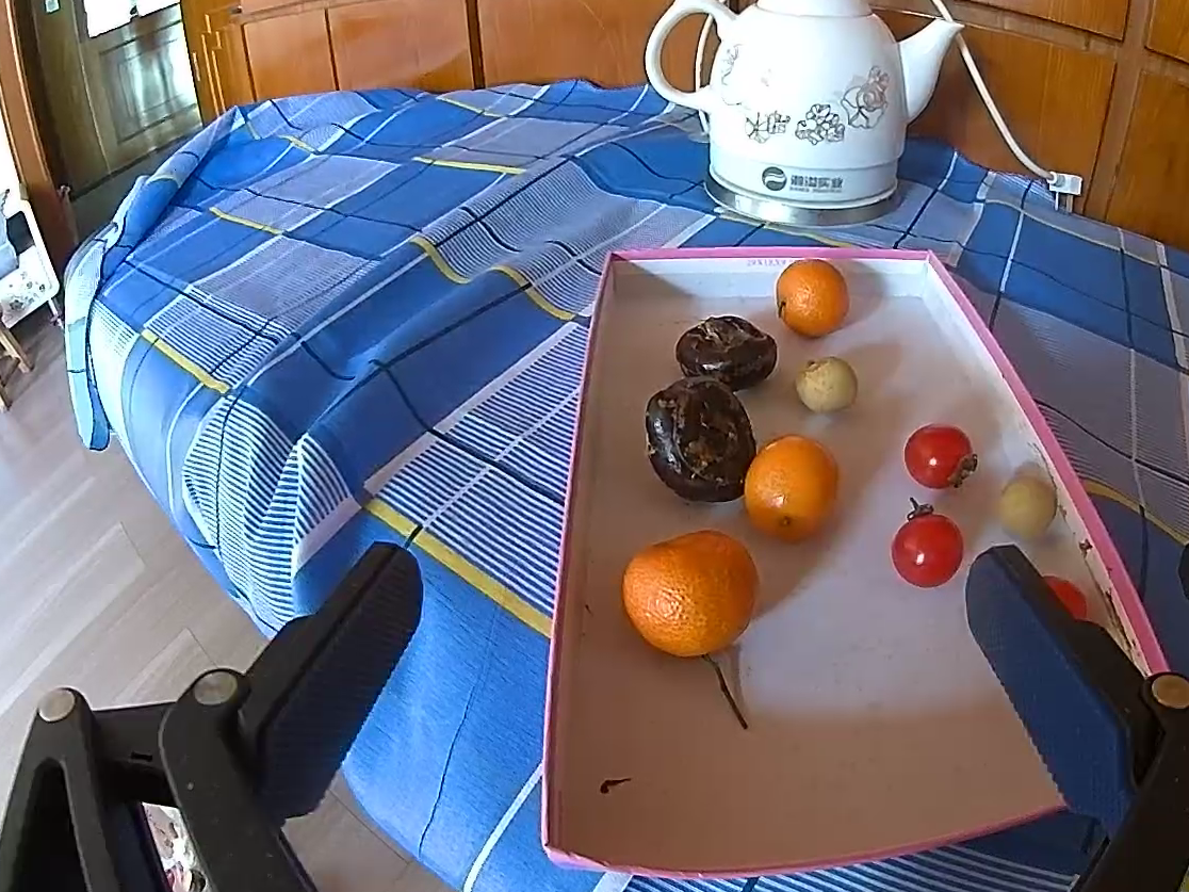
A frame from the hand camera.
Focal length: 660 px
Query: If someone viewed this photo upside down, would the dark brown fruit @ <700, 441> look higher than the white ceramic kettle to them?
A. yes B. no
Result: A. yes
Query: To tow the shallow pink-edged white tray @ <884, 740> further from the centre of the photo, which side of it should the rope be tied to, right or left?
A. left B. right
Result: B. right
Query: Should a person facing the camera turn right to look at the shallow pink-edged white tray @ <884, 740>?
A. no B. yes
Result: A. no
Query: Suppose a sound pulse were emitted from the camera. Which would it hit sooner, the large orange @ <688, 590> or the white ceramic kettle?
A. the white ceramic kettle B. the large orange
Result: B. the large orange
